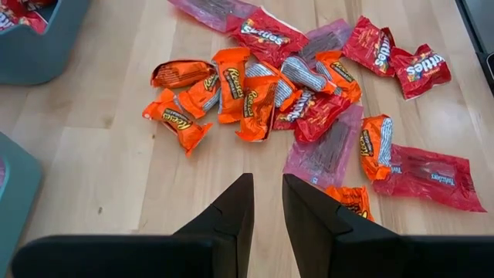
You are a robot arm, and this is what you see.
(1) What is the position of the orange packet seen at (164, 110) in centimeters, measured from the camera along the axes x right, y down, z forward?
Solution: (-8.5, -3.1, 25.0)
